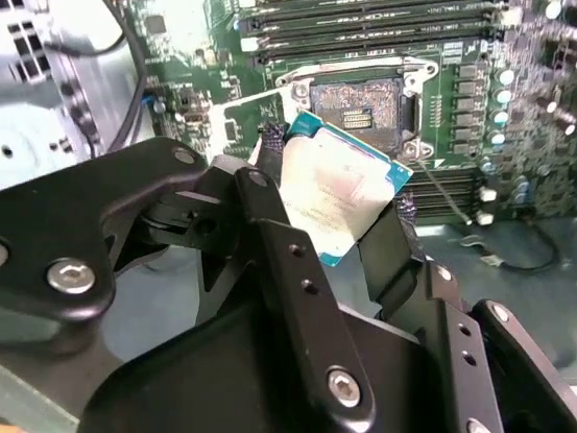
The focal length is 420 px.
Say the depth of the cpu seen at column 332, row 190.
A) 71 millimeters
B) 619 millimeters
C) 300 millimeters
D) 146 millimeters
D
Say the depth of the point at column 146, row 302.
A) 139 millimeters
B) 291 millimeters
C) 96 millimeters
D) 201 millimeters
B
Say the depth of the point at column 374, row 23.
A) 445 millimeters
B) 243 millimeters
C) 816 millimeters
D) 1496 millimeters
B
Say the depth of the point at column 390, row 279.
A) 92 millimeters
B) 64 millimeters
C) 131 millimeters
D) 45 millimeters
C
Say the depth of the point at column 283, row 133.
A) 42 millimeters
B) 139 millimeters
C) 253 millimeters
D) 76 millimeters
B
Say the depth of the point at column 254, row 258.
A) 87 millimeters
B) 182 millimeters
A
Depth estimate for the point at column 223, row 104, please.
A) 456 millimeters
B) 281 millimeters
B
